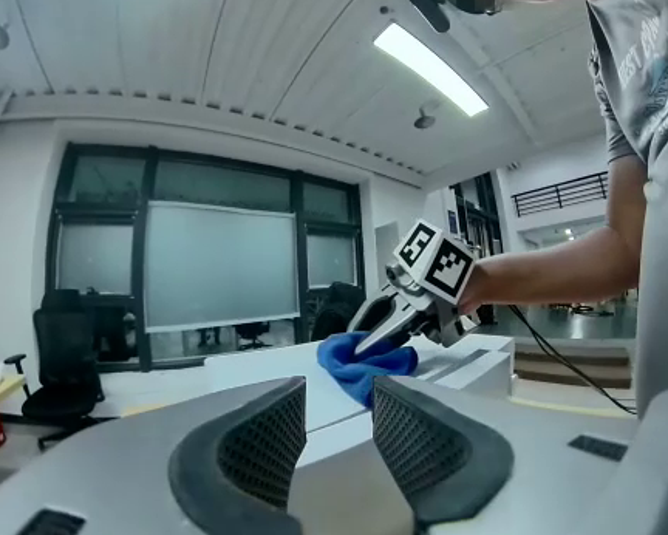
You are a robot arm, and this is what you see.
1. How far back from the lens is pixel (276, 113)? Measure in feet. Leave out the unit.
7.2
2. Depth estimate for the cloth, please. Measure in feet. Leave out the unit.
0.8
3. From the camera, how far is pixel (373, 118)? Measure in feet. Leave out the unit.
7.7
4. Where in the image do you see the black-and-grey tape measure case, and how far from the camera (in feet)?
Not in frame
